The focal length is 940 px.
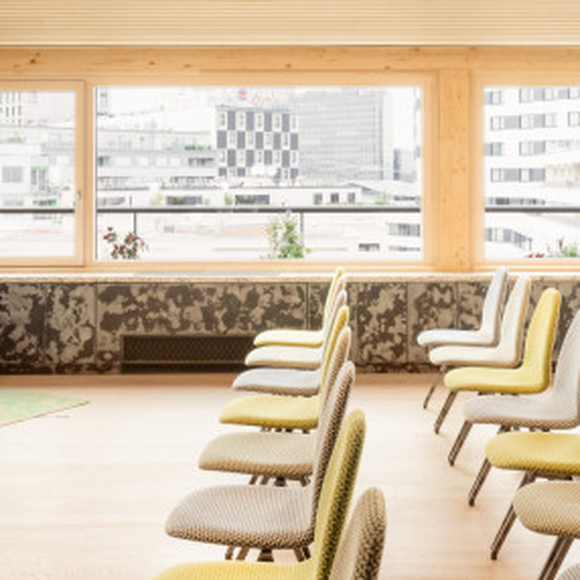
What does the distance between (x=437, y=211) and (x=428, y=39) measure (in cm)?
143

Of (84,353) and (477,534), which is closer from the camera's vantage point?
(477,534)

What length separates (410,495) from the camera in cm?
458

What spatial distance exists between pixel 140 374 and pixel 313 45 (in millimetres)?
3033

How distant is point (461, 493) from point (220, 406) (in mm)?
2423

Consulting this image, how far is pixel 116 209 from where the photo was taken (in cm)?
815

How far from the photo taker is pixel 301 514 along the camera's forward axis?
106 inches

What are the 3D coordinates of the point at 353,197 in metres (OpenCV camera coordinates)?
(0.56, -0.80, 8.08)

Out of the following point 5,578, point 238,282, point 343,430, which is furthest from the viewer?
point 238,282

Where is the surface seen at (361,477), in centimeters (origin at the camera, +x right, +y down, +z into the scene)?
(38, 96, 488)

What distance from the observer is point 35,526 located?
4.30 metres

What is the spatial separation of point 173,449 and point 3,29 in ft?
12.8

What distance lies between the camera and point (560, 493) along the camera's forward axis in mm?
2933

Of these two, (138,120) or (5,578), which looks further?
(138,120)

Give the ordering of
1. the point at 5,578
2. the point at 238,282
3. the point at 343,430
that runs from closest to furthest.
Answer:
the point at 343,430, the point at 5,578, the point at 238,282

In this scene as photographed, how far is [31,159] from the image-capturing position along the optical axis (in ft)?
26.7

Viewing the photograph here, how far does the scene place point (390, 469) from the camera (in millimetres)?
5031

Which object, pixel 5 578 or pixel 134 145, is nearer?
pixel 5 578

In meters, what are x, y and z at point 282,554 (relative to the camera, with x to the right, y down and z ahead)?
(-0.02, 1.10, 4.00)

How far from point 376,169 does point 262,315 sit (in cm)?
160

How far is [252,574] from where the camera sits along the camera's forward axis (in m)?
2.35

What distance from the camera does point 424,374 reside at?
7.63 metres

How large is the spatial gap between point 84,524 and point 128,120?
4.54 m
